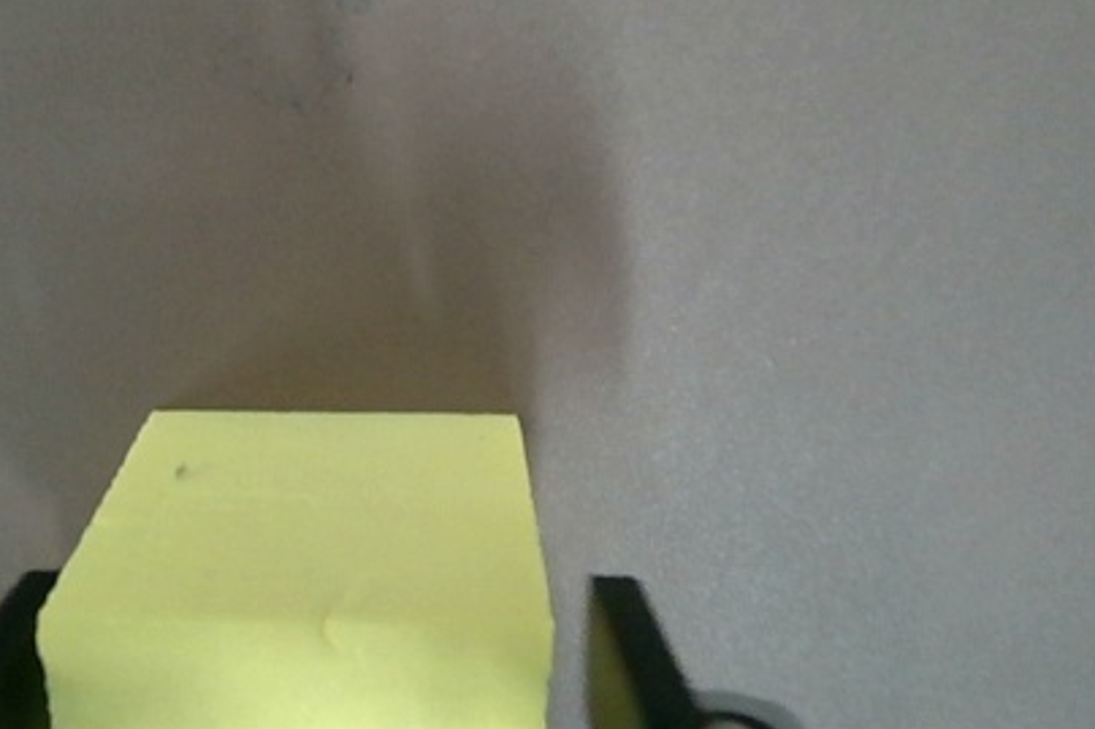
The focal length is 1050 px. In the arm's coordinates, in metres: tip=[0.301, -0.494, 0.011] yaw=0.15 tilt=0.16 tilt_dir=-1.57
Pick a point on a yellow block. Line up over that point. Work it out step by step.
Yellow block: at (294, 624)
Where the gripper would land: (330, 652)
Error right in the image ≈ 0.001 m
Error up in the image ≈ 0.034 m
Image right, in the arm's axes = (cos(yaw), sin(yaw)) = (cos(0.15), sin(0.15)) = (0.989, 0.149)
Image up, in the arm's axes = (-sin(yaw), cos(yaw)) = (-0.149, 0.989)
Move = error right × image right + error up × image up = 0.001 × (0.989, 0.149) + 0.034 × (-0.149, 0.989) = (-0.004, 0.034) m
Target = tip + move = (0.301, -0.494) + (-0.004, 0.034) = (0.297, -0.460) m
Length of the move = √((-0.004)² + 0.034²) = 0.034 m
Already lined up (within 0.02 m)? 0.034 ≥ 0.02, so no
